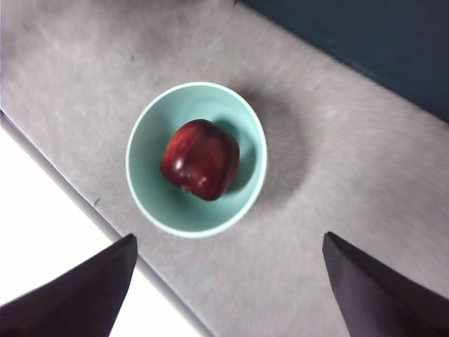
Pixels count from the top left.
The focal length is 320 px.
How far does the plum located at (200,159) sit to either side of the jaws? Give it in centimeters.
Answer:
2.4 centimeters left
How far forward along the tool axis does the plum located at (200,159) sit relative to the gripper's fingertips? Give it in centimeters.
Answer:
13.0 centimeters
